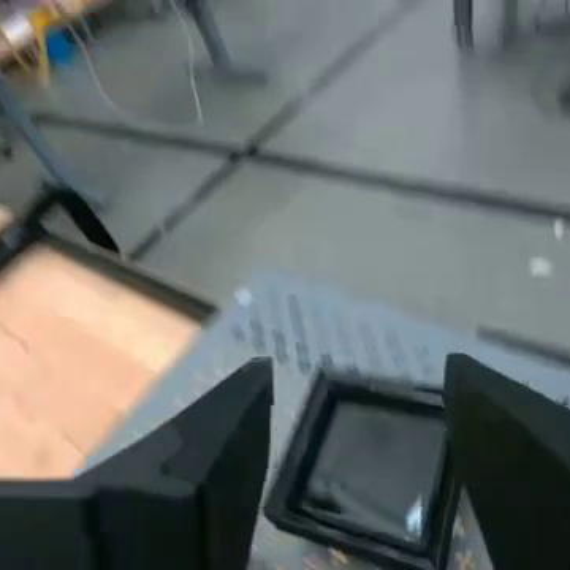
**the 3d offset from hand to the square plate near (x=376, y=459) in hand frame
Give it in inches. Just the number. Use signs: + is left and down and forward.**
(-0.6, 2.6, 2.2)

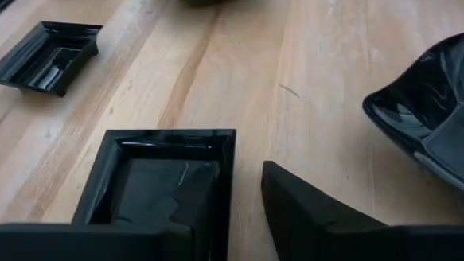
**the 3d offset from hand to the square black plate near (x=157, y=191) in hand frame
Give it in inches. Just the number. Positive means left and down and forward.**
(1.3, 0.3, -0.1)

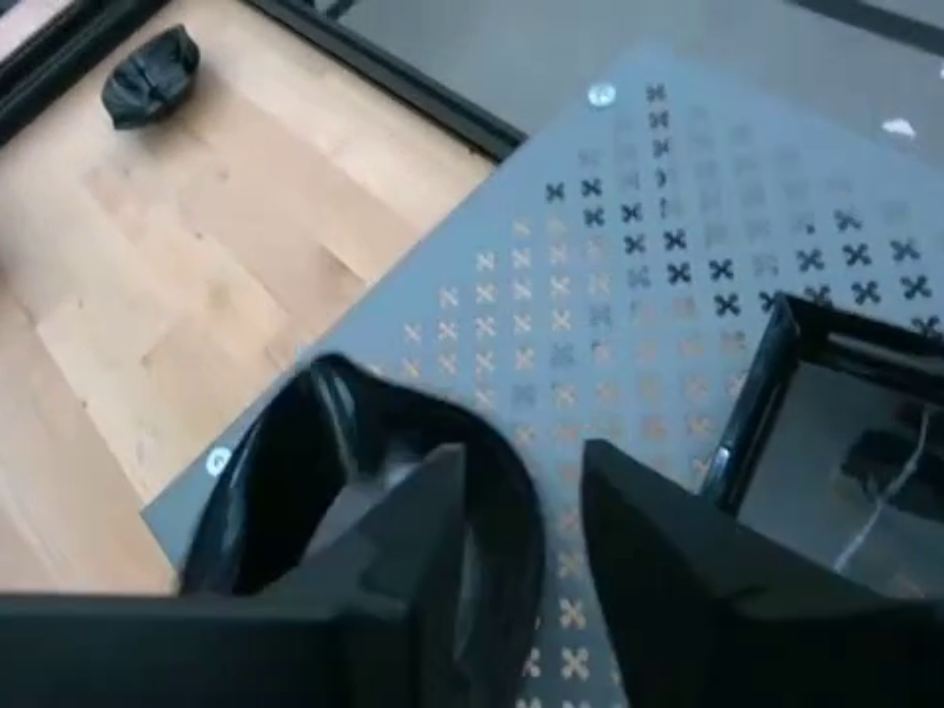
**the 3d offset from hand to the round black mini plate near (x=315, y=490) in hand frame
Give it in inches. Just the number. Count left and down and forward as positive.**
(1.8, 1.2, 1.5)

